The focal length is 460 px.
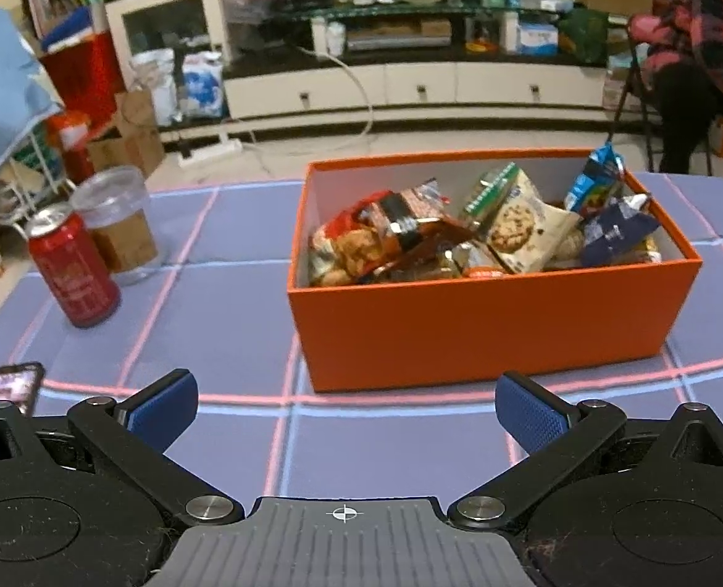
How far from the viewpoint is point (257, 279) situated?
1.455 feet

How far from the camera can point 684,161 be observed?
1.049 meters

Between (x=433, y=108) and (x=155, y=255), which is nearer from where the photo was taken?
(x=155, y=255)

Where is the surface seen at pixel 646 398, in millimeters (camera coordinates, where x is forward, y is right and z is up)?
(304, 222, -85)

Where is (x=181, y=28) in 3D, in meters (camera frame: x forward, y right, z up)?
(1.459, -0.692, 1.009)

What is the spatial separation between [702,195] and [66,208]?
0.757 m

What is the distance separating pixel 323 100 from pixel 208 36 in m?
0.532

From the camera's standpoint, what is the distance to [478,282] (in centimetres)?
26.4

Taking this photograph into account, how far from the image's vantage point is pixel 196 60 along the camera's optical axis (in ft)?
4.845

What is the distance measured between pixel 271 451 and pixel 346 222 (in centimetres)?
17.8

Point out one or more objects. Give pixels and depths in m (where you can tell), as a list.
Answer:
- blue checked tablecloth [218, 312]: 0.414 m
- phone [11, 389]: 0.339 m
- clear plastic cup [116, 231]
- orange box [483, 324]: 0.290 m
- cookie bag [511, 222]: 0.332 m
- red can [73, 271]: 0.369 m

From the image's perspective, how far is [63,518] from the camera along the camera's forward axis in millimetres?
52

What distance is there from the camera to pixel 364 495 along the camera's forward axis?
0.279 metres

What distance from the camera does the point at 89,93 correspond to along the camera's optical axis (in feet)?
4.832

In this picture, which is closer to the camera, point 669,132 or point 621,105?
point 669,132

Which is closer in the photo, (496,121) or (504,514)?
(504,514)

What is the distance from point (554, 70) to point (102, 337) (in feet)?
5.133

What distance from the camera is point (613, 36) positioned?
1.276 m
